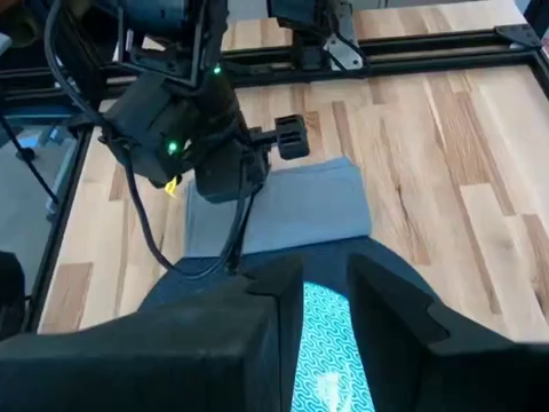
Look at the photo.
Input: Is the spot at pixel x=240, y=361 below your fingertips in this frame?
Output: Yes.
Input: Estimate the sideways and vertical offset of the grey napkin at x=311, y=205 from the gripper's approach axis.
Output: 0.5 inches to the right, 4.5 inches down.
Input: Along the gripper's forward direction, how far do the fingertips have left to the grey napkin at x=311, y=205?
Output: 14.4 inches.
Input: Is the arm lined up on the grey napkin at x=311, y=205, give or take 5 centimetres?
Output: No.
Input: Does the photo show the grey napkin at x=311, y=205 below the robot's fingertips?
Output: No.
